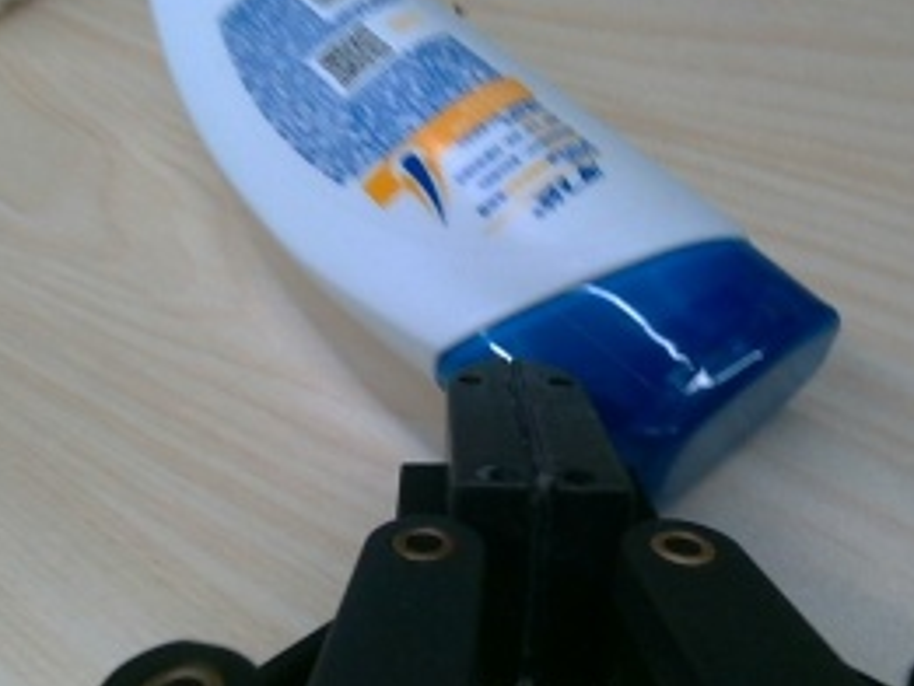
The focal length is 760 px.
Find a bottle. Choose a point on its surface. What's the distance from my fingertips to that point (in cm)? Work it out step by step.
Where the fingertips would meet: at (493, 408), depth ≈ 11.2 cm
Bottle: at (488, 225), depth ≈ 12.7 cm
Ahead = object depth − fingertip depth = 12.7 − 11.2 = 1.5 cm
Right of the fingertips ≈ 0.0 cm
Down from the fingertips ≈ -2.9 cm
Distance = √(ahead² + right² + down²) = √(1.5² + 0.0² + (-2.9)²) = 3.3 cm
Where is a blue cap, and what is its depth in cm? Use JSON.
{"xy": [688, 337], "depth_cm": 11.3}
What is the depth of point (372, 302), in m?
0.14
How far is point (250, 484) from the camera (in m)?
0.14
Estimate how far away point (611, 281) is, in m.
0.12
